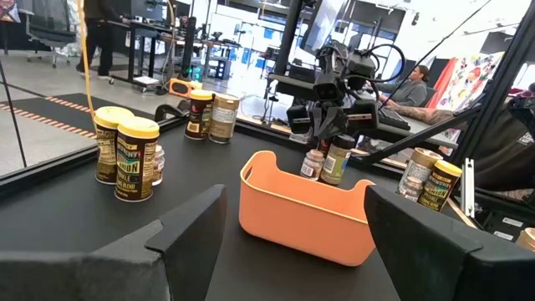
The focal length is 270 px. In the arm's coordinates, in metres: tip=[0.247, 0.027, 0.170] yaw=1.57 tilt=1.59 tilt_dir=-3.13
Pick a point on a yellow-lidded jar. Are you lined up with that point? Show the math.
Yellow-lidded jar: at (138, 129)
Going straight down, the gripper lands: below the image
Error right in the image ≈ -0.168 m
Error up in the image ≈ 0.235 m
Image right, in the arm's axes = (cos(yaw), sin(yaw)) = (cos(1.57), sin(1.57)) = (0.001, 1.000)
Image up, in the arm's axes = (-sin(yaw), cos(yaw)) = (-1.000, 0.001)
Move = error right × image right + error up × image up = -0.168 × (0.001, 1.000) + 0.235 × (-1.000, 0.001) = (-0.235, -0.168) m
Target = tip + move = (0.247, 0.027) + (-0.235, -0.168) = (0.012, -0.141) m
Distance to move = √((-0.235)² + (-0.168)²) = 0.289 m
Lined up (within 0.02 m)? 0.289 ≥ 0.02, so no
